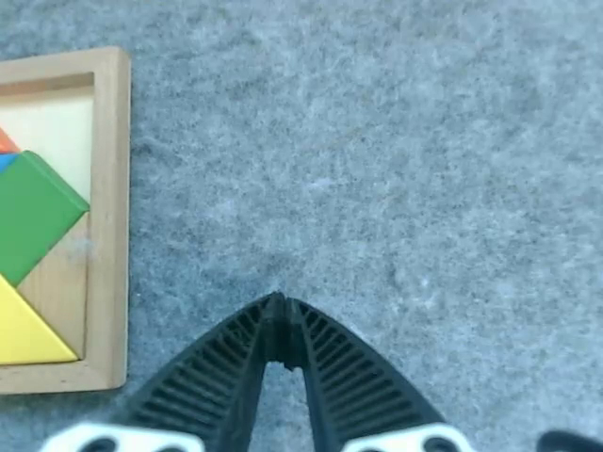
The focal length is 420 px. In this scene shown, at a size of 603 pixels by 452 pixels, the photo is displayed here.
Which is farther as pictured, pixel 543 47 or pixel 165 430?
pixel 543 47

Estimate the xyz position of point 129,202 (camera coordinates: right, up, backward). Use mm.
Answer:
(-66, 8, -153)

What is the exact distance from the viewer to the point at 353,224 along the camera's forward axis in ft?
0.469

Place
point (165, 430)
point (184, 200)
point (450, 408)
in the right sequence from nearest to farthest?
point (165, 430) → point (450, 408) → point (184, 200)

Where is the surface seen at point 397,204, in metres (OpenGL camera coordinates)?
(0.028, 0.007, -0.143)

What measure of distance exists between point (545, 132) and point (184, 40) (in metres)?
0.134

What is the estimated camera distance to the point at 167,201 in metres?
0.152

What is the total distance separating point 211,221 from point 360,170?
0.179ft

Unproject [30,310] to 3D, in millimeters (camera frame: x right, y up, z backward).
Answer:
(-92, -27, -139)

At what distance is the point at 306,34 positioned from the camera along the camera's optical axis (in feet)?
0.518

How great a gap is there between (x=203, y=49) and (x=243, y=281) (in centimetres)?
8.9

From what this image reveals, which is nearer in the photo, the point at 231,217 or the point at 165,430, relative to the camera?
the point at 165,430

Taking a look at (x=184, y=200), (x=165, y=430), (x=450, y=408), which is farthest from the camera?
(x=184, y=200)

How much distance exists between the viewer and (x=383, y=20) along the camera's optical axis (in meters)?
0.156

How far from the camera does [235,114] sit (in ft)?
0.508

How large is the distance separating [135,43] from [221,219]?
0.080 metres

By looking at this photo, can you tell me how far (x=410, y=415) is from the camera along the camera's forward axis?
8.2 centimetres

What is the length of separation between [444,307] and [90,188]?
124 millimetres

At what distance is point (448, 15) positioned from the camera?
15.3 cm

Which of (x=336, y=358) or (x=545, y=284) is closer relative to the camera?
(x=336, y=358)

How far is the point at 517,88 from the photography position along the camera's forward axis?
14.5 cm

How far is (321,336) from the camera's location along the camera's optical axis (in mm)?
104

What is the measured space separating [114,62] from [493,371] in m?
0.166
